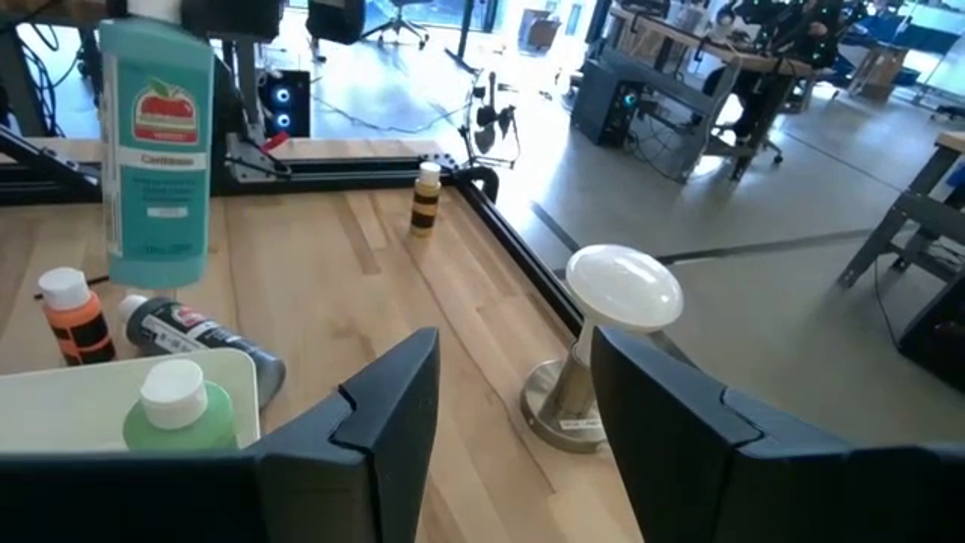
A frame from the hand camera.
Without any mirroring error, which side of the gripper does the white cap at (172, 391) show up on in the camera image, right or left?
=> left
Should a centred tool travel towards or away from the left side of the frame to grab the white cap at (172, 391)?
=> towards
If the picture were flipped upside down, would the white cap at (172, 391) be below the green paint bottle at (159, 61)?
=> no
